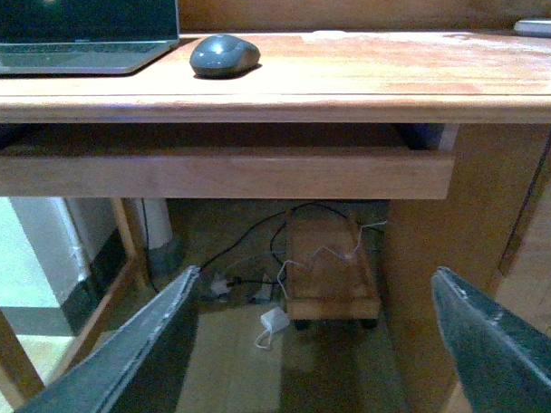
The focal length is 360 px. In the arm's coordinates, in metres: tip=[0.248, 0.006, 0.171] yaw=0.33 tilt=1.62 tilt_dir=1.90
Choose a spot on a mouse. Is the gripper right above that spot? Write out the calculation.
Mouse: pixel (223, 55)
Going straight down, the gripper lands at: (312, 342)
Offset right in the picture ≈ -0.070 m
Offset up in the picture ≈ 0.315 m
Picture right, in the arm's axes = (cos(yaw), sin(yaw)) = (cos(0.33), sin(0.33)) = (0.946, 0.324)
Picture up, in the arm's axes = (-sin(yaw), cos(yaw)) = (-0.324, 0.946)
Move = offset right × picture right + offset up × picture up = -0.070 × (0.946, 0.324) + 0.315 × (-0.324, 0.946) = (-0.168, 0.275) m
Target = tip + move = (0.248, 0.006) + (-0.168, 0.275) = (0.080, 0.281) m
Length of the move = √((-0.168)² + 0.275²) = 0.322 m
Lined up (within 0.02 m)? 0.322 ≥ 0.02, so no
